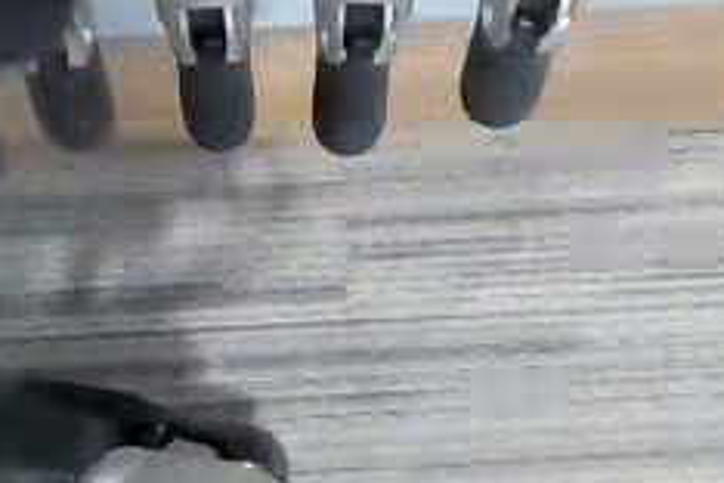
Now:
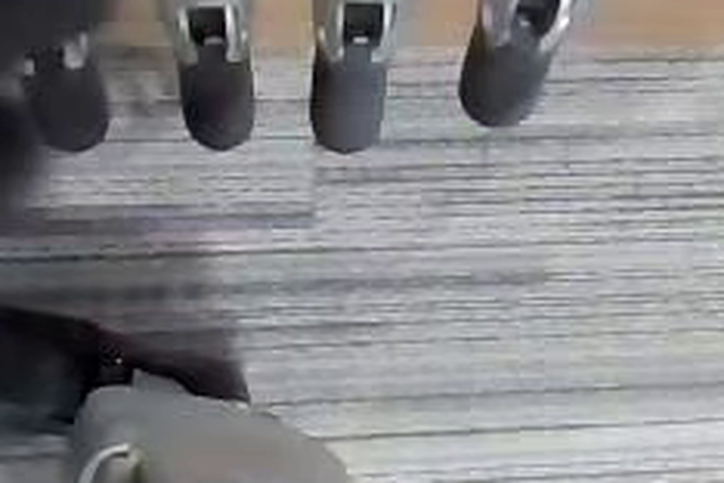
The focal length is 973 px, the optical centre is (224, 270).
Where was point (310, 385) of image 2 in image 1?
[348, 454]
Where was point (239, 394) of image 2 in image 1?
[274, 460]
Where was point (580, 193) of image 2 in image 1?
[607, 262]
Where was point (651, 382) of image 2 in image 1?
[693, 448]
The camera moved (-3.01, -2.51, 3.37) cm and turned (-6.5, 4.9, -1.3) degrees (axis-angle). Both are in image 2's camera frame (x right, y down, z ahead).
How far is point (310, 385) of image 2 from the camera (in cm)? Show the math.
Match in image 1: (348, 454)
Lens distortion: small
Without the rotation = (348, 454) rotated by (6.5, -4.9, 1.3) degrees = (260, 342)
Shift in x = 260 - 310 = -50 px
Pixels from centre = 260 - 224 = 36 px
Depth = (focal length × move right - pixels from centre × move ahead) / shift = (973 × (-3.01) - 36 × 3.37) / (-50) = (-2928.73 - 121.32) / (-50) = -3050.05 / (-50) = 61.0 cm
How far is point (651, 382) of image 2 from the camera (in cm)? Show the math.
Match in image 1: (693, 448)
Lens distortion: small
Without the rotation = (693, 448) rotated by (6.5, -4.9, 1.3) degrees = (586, 341)
Shift in x = 586 - 651 = -65 px
Pixels from centre = 586 - 224 = 362 px
Depth = (focal length × move right - pixels from centre × move ahead) / shift = (973 × (-3.01) - 362 × 3.37) / (-65) = (-2928.73 - 1219.94) / (-65) = -4148.67 / (-65) = 63.8 cm
